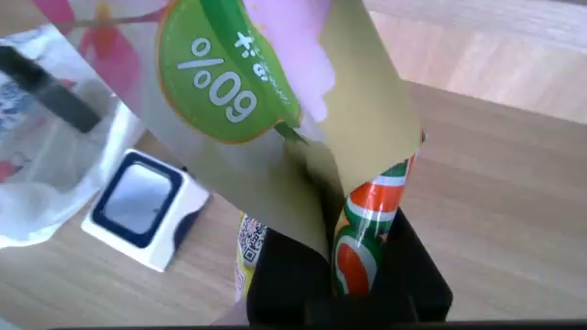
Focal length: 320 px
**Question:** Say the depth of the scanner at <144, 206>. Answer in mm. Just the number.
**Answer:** 350

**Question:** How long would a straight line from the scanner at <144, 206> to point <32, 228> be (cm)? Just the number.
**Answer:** 12

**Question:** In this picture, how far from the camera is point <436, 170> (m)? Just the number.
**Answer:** 0.41

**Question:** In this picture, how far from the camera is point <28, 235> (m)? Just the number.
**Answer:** 0.34

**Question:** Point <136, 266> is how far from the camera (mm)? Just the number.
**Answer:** 368

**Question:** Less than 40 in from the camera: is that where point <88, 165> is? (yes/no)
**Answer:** yes

